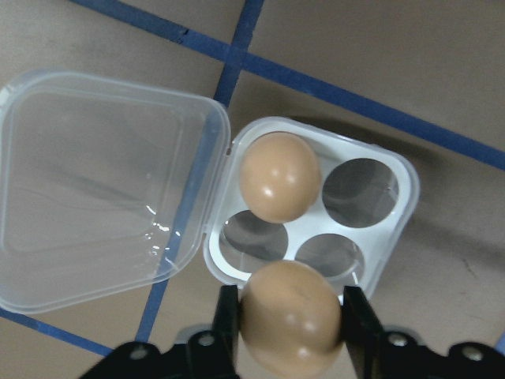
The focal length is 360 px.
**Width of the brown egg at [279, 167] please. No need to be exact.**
Roughly 4 cm

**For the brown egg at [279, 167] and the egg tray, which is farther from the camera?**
The egg tray

